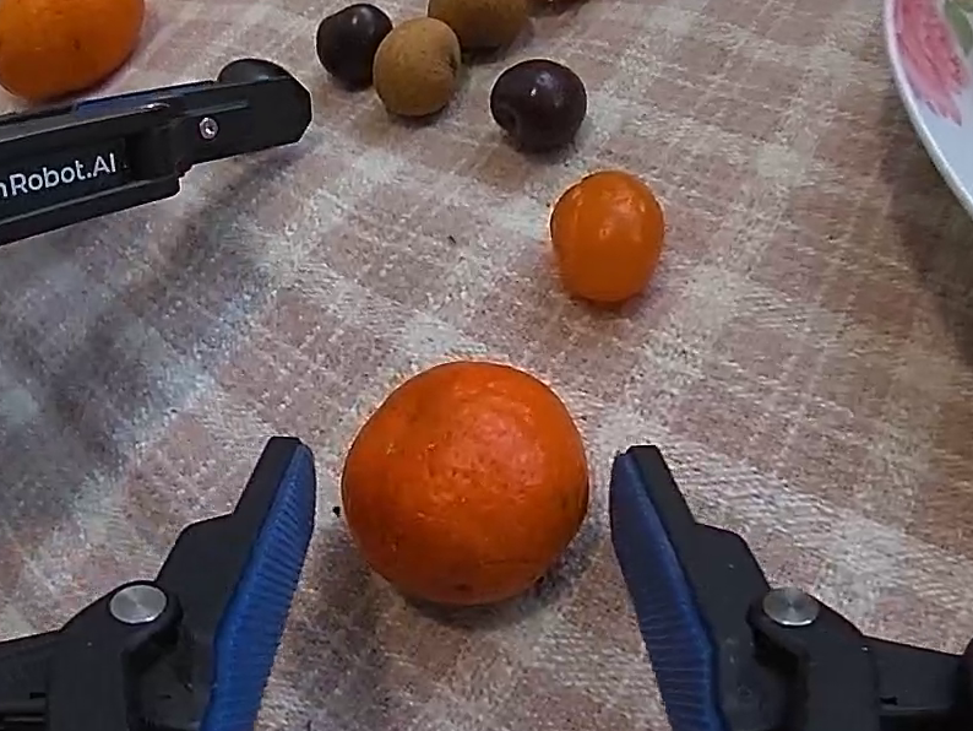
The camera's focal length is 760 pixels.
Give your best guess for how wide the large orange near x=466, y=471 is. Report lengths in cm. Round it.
4

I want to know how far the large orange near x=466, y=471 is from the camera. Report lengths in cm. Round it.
11

